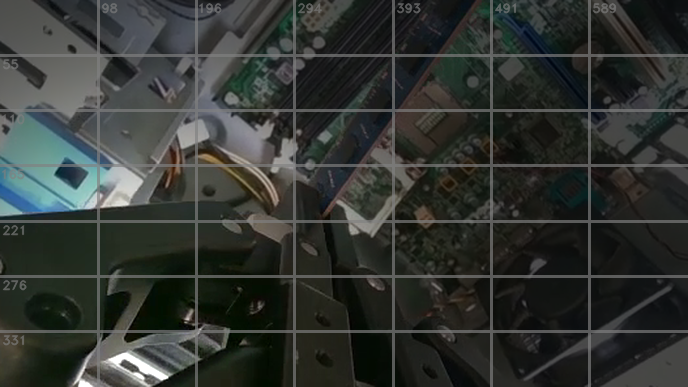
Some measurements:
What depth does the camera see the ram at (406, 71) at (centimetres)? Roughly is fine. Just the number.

15

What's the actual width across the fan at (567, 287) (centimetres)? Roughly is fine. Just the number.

9

